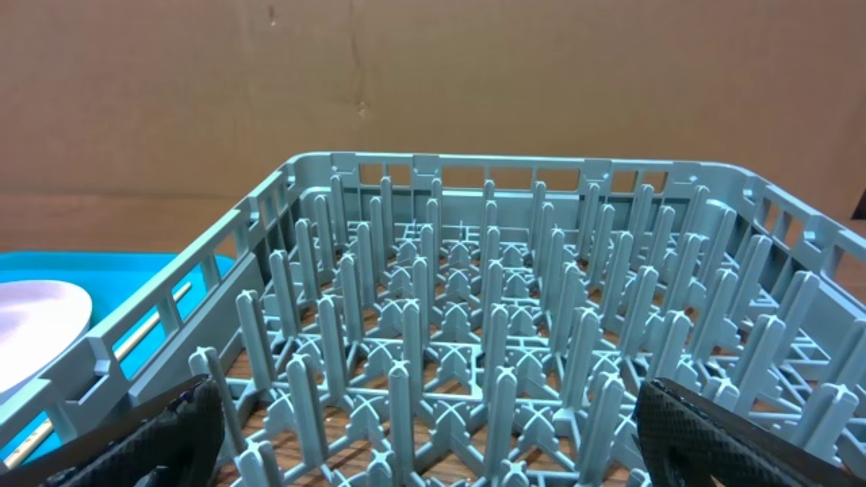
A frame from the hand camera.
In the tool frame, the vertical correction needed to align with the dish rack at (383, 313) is 14.1 cm down.
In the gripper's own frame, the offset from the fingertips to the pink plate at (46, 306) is 34.1 cm to the left, 14.1 cm down and 25.3 cm forward.
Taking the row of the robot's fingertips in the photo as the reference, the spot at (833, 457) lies below it.
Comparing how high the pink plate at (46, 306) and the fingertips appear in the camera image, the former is higher.
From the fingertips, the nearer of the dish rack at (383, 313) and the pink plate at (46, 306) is the dish rack.
